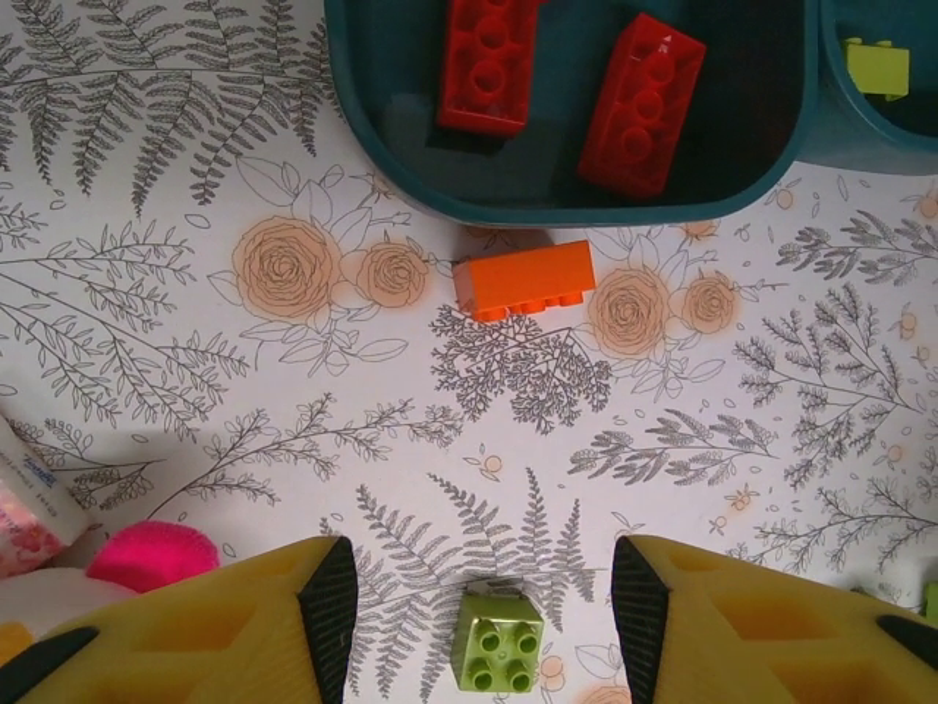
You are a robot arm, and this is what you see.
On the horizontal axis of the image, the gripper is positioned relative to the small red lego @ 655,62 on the left.
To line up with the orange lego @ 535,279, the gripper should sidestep right.
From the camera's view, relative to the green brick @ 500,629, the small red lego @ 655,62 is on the right.
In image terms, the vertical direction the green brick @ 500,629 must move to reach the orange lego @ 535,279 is up.
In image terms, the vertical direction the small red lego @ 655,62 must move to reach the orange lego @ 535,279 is down.
